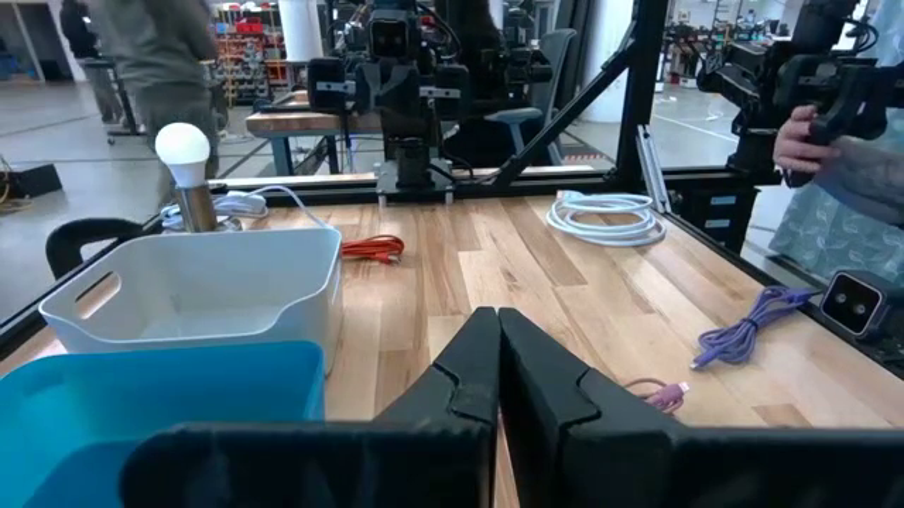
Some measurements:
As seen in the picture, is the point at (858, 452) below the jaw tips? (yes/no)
yes
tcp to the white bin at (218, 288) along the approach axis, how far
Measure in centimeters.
32.4 cm
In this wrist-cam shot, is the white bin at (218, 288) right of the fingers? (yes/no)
no
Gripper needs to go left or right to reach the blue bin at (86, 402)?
left
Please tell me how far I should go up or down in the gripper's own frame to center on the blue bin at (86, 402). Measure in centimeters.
13.8 cm down
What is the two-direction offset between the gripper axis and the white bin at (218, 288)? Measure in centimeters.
25.1 cm to the left; 13.0 cm down
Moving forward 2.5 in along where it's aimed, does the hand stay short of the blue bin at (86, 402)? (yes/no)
yes
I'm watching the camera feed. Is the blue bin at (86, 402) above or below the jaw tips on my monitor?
below
